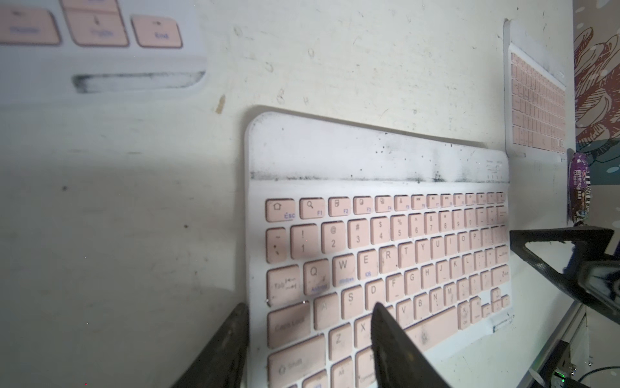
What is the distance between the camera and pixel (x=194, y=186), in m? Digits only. 0.085
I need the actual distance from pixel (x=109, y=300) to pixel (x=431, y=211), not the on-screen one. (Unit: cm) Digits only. 16.4
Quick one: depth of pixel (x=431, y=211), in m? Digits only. 0.142
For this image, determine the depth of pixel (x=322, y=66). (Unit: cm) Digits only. 11.7
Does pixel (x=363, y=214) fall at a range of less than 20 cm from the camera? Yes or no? yes
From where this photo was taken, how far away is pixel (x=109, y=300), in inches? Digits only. 2.8
